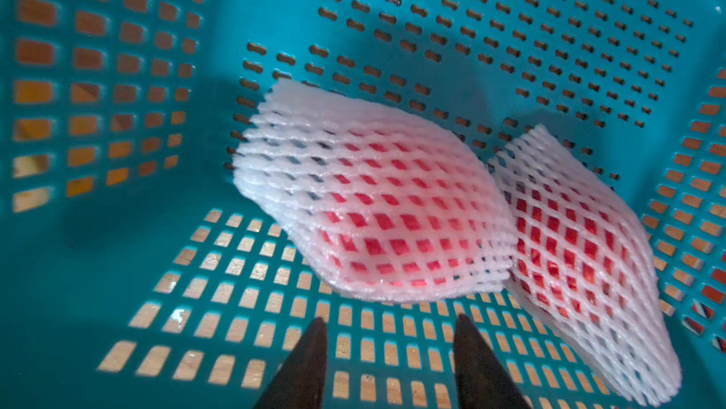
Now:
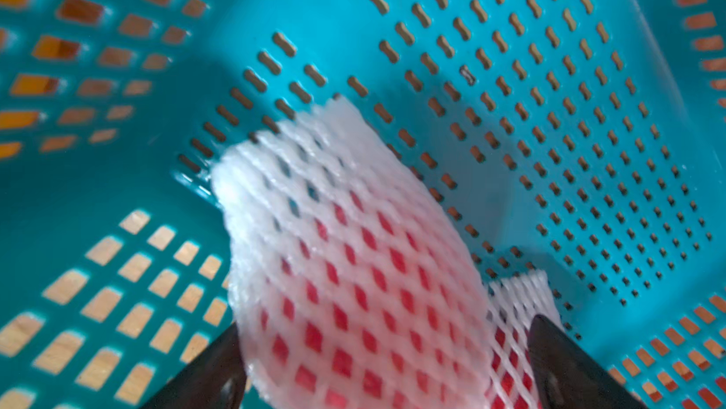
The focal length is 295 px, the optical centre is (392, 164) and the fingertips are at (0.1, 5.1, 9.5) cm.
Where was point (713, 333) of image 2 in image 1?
out of view
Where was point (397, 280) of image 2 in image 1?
[406, 176]
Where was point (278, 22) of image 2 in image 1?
[245, 34]
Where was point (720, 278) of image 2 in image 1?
[719, 52]
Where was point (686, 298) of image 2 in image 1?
[698, 88]
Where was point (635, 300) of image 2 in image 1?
[649, 115]
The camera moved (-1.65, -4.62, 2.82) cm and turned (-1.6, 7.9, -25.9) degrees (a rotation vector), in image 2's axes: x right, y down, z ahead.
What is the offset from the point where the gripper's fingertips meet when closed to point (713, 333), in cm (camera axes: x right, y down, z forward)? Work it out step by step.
In image 1: out of view, so can't triangulate
Depth by eye ~ 17.2 cm
Right of the camera ~ 18.8 cm
Down from the camera ~ 9.2 cm
Offset = (right, down, depth) - fingertips = (18.8, 9.2, 17.2) - (0.1, 5.1, 9.5) = (18.7, 4.1, 7.7) cm
Between the fingers? no
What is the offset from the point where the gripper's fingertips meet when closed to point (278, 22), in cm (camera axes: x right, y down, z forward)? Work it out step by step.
In image 1: (245, 34)
Lens distortion: small
Without the rotation = (245, 34) rotated by (1.6, -7.9, 25.9) degrees = (271, -50)
Parallax in y = -50 - 22 = -72 px
Pixels from centre = -50 - 164 = -214 px
Depth = (focal length * move down - pixels from centre * move ahead) / parallax = (295 * (-4.62) - (-214) * 2.82) / (-72) = (-1362.9 - (-603.48)) / (-72) = -759.42 / (-72) = 10.5 cm
Right of the camera ~ -4.0 cm
Down from the camera ~ -4.7 cm
Offset = (right, down, depth) - fingertips = (-4.0, -4.7, 10.5) - (0.1, 5.1, 9.5) = (-4.1, -9.8, 1.0) cm
Between the fingers? no
